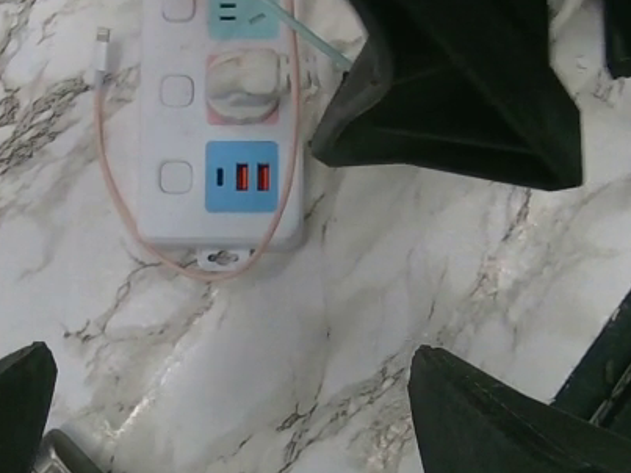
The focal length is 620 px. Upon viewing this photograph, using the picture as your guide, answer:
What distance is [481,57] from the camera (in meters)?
0.114

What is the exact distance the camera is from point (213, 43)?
0.298 m

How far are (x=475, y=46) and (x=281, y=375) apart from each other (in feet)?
0.744

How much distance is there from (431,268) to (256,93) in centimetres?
12.6

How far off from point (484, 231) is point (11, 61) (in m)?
0.265

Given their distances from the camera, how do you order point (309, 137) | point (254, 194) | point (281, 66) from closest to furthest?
point (281, 66), point (254, 194), point (309, 137)

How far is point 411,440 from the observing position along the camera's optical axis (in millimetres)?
308

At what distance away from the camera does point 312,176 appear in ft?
1.060

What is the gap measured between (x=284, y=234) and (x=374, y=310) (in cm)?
6.6

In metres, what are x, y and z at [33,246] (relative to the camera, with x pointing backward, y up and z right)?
(-0.309, -0.005, -0.147)

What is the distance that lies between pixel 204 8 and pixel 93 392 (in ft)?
0.650

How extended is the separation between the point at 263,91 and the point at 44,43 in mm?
140

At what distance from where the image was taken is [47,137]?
1.040 ft

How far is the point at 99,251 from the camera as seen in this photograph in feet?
1.019

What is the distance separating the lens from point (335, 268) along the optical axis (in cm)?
31.7

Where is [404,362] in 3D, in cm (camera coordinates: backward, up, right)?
(-31.3, -6.4, 4.5)

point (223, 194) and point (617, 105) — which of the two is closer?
point (223, 194)

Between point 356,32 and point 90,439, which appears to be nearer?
point 90,439

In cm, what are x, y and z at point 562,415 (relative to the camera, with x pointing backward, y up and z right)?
(-10.2, -3.0, 4.0)

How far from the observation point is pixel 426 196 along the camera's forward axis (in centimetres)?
32.5

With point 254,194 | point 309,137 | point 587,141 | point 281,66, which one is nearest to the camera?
point 281,66

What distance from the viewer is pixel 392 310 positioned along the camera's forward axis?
1.037 feet
